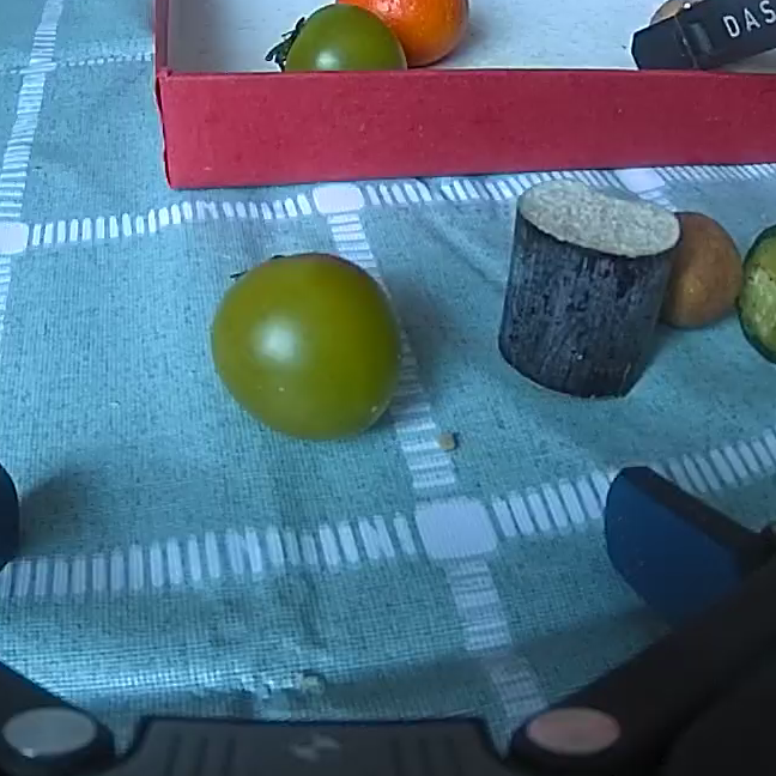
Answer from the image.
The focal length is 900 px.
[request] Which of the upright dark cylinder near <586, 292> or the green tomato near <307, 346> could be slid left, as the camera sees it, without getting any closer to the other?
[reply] the green tomato
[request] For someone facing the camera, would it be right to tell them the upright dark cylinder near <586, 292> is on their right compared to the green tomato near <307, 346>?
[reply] no
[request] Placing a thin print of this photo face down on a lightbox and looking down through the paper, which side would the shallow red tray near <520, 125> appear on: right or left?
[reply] left
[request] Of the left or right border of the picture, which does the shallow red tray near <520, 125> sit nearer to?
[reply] right
